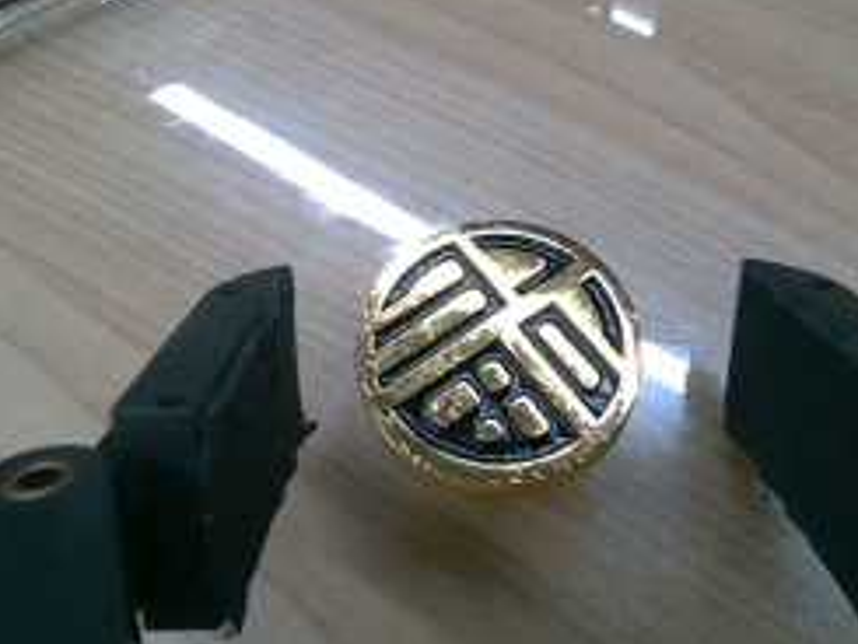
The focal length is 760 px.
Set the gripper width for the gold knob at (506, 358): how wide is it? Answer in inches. Probably around 1.4 inches.
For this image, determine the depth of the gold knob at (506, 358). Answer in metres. It's 0.101 metres away.
